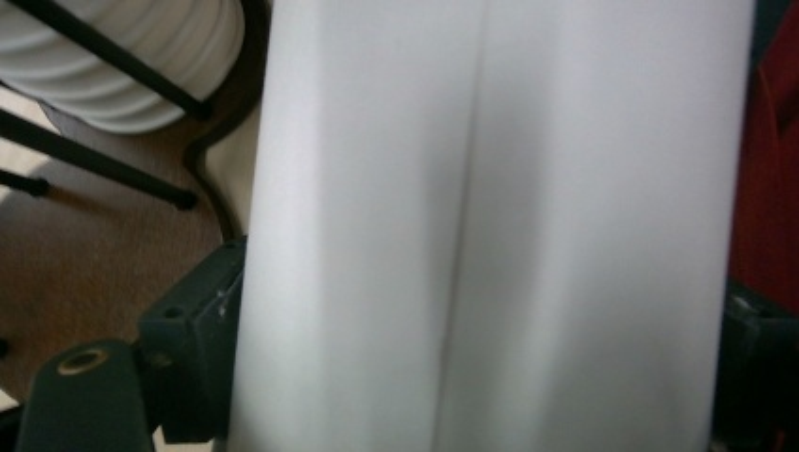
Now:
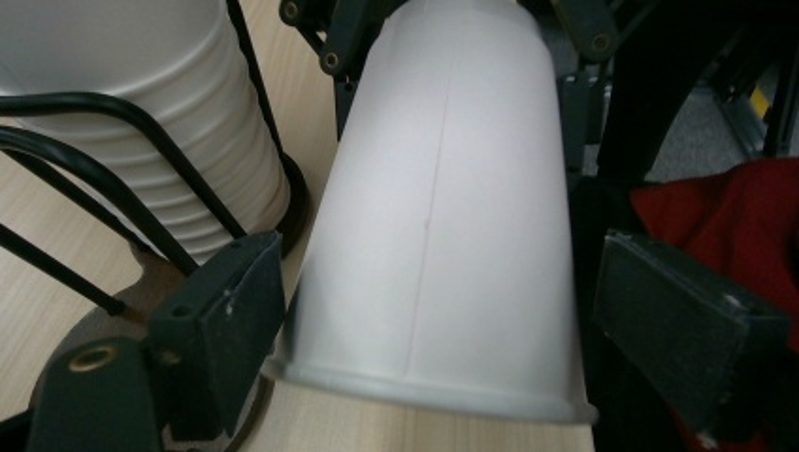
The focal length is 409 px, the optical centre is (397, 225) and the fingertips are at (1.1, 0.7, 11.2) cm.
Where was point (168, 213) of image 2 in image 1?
[74, 86]
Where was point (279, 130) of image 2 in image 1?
out of view
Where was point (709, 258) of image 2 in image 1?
out of view
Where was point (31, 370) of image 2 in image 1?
out of view
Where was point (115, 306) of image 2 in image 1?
[36, 186]
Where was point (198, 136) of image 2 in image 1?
out of view
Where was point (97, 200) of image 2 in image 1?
out of view
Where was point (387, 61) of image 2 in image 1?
out of view
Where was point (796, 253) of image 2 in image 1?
out of view
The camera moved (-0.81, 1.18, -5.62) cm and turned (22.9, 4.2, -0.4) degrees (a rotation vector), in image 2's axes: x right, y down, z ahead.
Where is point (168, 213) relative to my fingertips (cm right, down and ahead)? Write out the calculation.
Same point in image 1: (74, 86)
Lens distortion: small
With the camera's turn undone = (74, 86) rotated by (-22.9, -4.2, 0.4) degrees = (42, 249)
Shift in x = 42 − 168 = -126 px
Pixels from centre = 42 − 397 = -355 px
Depth = (focal length × move right − pixels from centre × move ahead) ÷ shift = (409 × (-0.81) − (-355) × (-5.62)) ÷ (-126) = (-331.29 − 1995.1) ÷ (-126) = -2326.39 ÷ (-126) = 18.5 cm
Right of the camera = (x − centre x) × depth ÷ focal length = (168 − 397) × 18.5 ÷ 409 = -10.4 cm
Down from the camera = (y − centre y) × depth ÷ focal length = (213 − 225) × 18.5 ÷ 409 = -0.5 cm
Offset = (right, down, depth) − fingertips = (-10.4, -0.5, 18.5) − (1.1, 0.7, 11.2) = (-11.5, -1.2, 7.3) cm
Would the fingertips close on that exact spot? no
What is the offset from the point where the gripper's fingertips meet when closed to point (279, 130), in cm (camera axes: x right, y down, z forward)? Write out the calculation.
Same point in image 1: out of view, so can't triangulate
Estimated depth ≈ 29.5 cm
Right of the camera = (x − centre x) × depth ÷ focal length = (279 − 397) × 29.5 ÷ 409 = -8.5 cm
Down from the camera = (y − centre y) × depth ÷ focal length = (130 − 225) × 29.5 ÷ 409 = -6.9 cm
Offset = (right, down, depth) − fingertips = (-8.5, -6.9, 29.5) − (1.1, 0.7, 11.2) = (-9.6, -7.6, 18.3) cm
Would the fingertips close on that exact spot? no
